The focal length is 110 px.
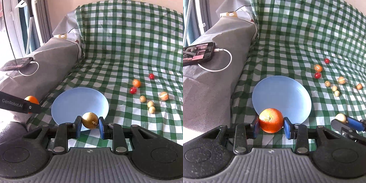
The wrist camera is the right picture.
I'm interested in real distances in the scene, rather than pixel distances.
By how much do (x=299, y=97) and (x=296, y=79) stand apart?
0.097 meters

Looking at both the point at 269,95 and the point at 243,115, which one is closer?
the point at 243,115

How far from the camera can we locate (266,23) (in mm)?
515

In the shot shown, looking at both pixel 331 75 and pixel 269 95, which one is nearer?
pixel 269 95

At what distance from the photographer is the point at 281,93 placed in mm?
359

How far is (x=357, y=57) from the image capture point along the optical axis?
601mm

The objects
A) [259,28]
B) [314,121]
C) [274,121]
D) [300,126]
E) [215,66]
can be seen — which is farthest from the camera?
[259,28]

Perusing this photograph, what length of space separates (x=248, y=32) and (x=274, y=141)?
41.3 centimetres

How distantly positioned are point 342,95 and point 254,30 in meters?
0.511

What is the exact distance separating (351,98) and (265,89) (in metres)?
0.410

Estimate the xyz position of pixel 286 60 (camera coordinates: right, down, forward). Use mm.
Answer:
(55, -147, 483)

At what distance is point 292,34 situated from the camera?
565 millimetres

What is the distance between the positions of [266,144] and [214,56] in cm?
26.5

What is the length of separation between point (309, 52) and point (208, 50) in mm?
523

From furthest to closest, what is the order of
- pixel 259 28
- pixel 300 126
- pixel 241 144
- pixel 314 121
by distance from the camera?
pixel 259 28
pixel 314 121
pixel 300 126
pixel 241 144

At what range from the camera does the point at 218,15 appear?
427mm

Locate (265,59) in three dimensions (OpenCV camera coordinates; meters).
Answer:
(-0.041, -0.147, 0.461)

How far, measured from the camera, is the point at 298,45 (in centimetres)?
58.3

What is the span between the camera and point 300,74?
17.43 inches

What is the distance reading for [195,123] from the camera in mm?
144

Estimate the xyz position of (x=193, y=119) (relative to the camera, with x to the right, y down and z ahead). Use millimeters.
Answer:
(-148, 50, 143)

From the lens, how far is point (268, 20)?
0.506 m

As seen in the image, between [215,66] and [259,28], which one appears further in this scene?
[259,28]
